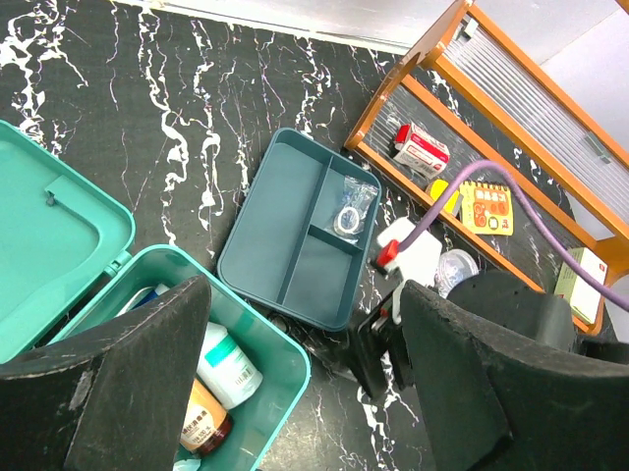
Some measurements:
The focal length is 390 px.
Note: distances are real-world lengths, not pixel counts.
[request] How far are point (x=373, y=414) and point (x=446, y=281) from each other?
[reply] ~18.3 cm
[request] how far between point (x=290, y=386) and point (x=26, y=361)
[reply] ~25.6 cm
[request] Which is further into the scene, point (x=220, y=80) or point (x=290, y=386)?
[reply] point (x=220, y=80)
[request] Compared with point (x=154, y=184), is point (x=452, y=306) closer to the camera?
[reply] yes
[request] How far is it from point (x=220, y=80) over to point (x=452, y=306)?
[reply] ~45.3 cm
